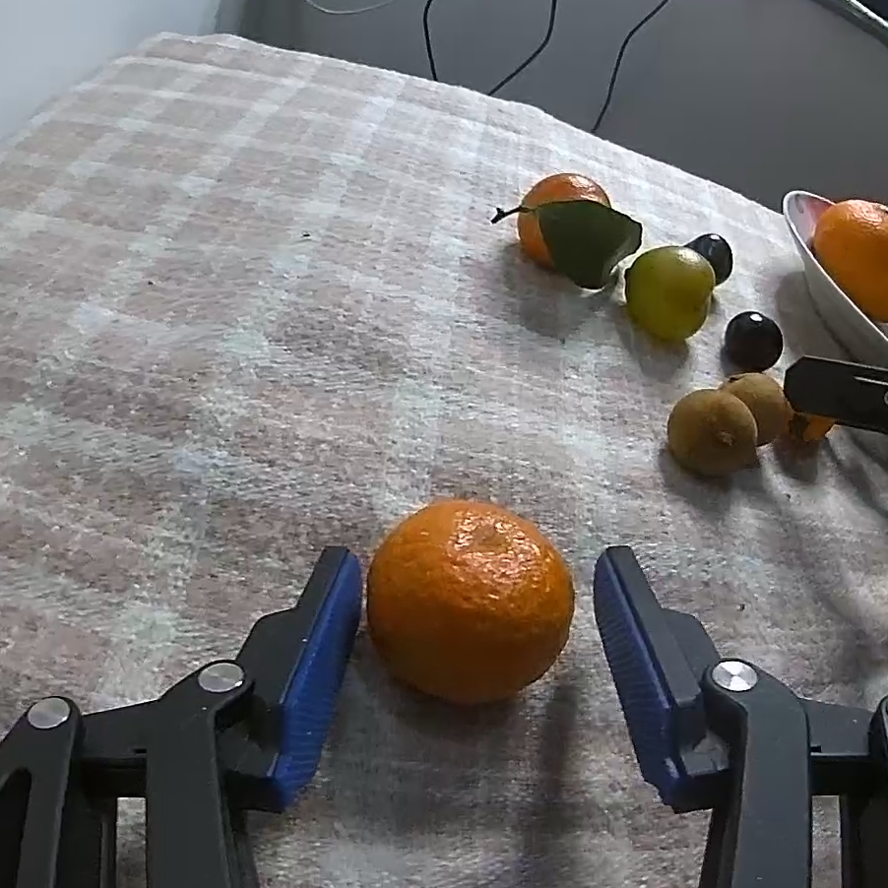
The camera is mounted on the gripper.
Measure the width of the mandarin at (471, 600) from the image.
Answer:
3.9 centimeters.
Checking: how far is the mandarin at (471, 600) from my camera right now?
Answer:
9.9 centimeters.
